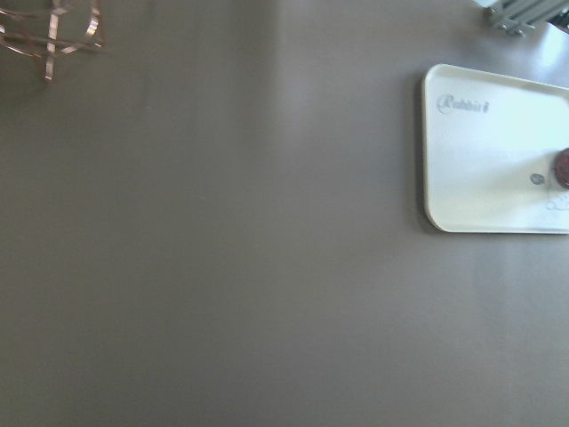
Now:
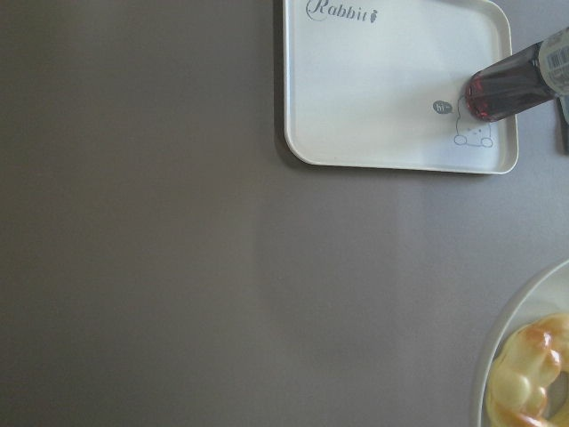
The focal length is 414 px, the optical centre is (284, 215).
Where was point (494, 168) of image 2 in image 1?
out of view
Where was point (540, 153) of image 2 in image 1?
out of view
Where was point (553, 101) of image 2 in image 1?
out of view
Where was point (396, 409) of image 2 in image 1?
out of view
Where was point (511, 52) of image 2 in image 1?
out of view
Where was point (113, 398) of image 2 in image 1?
out of view
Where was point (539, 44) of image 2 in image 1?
out of view
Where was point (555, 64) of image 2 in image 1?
out of view
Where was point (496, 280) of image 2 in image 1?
out of view
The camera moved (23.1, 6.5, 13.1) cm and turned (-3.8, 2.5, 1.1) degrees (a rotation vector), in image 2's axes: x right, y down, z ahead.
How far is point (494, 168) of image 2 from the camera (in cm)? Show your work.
Same point in image 1: out of view, so can't triangulate
Depth ≈ 49.8 cm
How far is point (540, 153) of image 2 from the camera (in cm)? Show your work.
Same point in image 1: out of view, so can't triangulate
Depth ≈ 53.4 cm
